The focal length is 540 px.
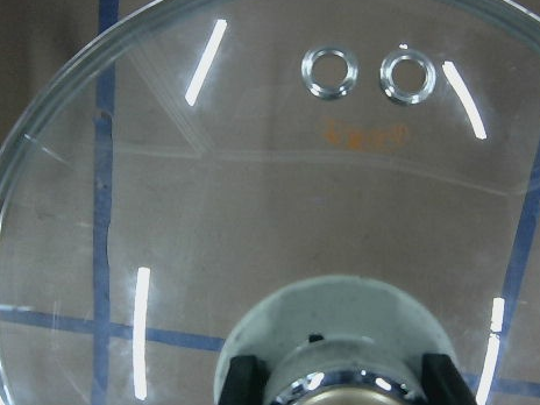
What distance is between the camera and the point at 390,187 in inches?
11.55

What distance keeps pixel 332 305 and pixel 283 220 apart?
154mm

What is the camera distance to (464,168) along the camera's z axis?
0.29 metres

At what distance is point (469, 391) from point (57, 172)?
0.24 metres

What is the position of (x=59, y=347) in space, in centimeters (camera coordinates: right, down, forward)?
(-12.4, 8.6, 32.9)

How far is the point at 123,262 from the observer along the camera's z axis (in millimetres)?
319

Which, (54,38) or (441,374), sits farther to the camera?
(54,38)

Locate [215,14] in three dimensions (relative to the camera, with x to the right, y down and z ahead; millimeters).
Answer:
(-26, -90, 258)

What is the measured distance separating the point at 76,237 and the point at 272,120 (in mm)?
132

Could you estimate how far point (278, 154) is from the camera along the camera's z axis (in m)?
0.29

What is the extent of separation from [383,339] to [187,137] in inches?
6.93

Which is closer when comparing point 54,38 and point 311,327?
point 311,327

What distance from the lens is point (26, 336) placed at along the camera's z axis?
0.32 metres

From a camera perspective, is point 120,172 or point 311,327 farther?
point 120,172

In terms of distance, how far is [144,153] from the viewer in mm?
296

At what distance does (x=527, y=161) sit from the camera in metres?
0.28

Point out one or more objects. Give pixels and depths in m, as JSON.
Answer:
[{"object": "lid", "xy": [274, 201], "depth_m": 0.301}]

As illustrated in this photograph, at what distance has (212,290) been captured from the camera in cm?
32.1
